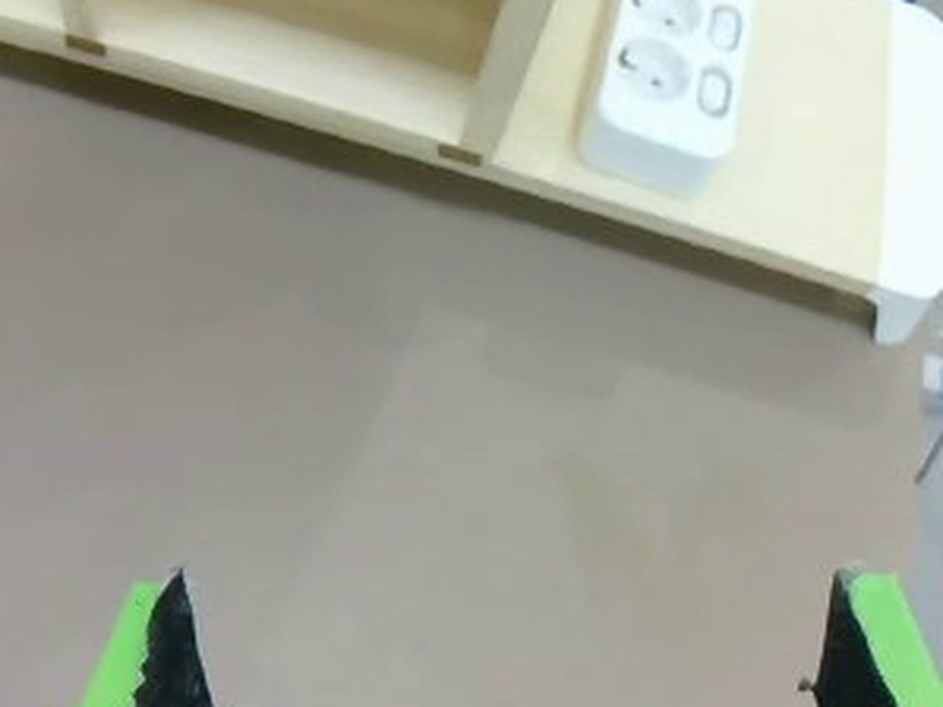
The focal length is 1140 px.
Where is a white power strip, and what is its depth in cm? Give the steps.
Location: (667, 89)
Endpoints: (617, 12), (748, 46)
Size in pixels = √((748 - 617)² + (46 - 12)²) = 135 px
Physical size ≈ 6.9 cm
Distance = focal length × physical size / size in pixels = 1140 × 6.9 / 135 = 58.3 cm
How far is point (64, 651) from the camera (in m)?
0.472
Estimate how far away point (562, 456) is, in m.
0.552
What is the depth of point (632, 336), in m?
0.584
